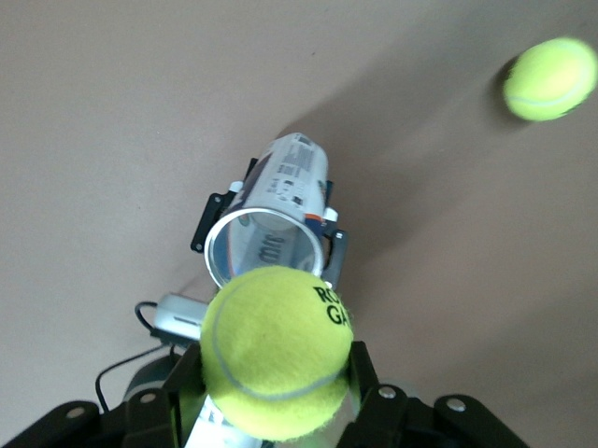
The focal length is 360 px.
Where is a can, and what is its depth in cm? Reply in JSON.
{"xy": [271, 226], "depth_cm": 33.2}
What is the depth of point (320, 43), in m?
0.356
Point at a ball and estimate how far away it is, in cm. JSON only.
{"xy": [553, 75], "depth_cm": 30.0}
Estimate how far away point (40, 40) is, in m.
0.374
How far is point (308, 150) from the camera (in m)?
0.339
